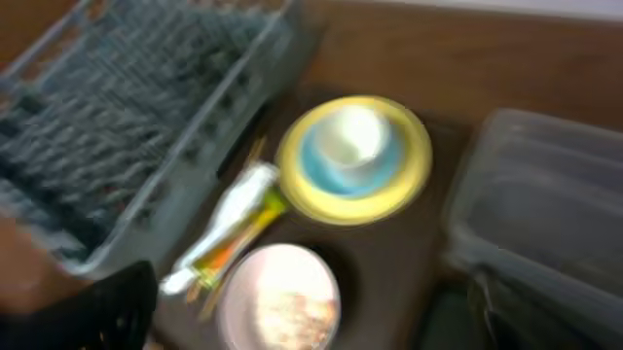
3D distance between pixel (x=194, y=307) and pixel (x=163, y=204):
13.1 centimeters
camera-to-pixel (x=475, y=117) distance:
40.3 centimeters
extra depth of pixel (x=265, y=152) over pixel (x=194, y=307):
7.7 centimeters
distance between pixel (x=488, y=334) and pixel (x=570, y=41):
49.9 centimeters
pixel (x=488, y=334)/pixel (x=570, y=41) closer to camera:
Pixel (x=488, y=334)
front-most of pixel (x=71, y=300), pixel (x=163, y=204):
Pixel (x=71, y=300)
